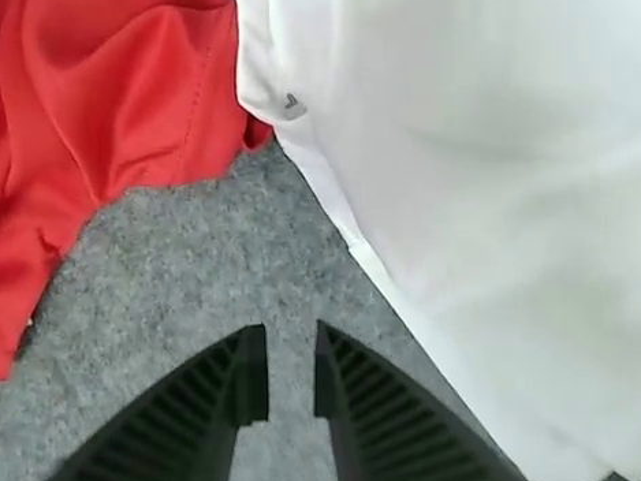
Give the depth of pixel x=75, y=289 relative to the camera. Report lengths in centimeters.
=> 21.9
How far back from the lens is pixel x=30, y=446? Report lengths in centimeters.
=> 22.6
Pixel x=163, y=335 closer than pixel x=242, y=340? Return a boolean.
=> False
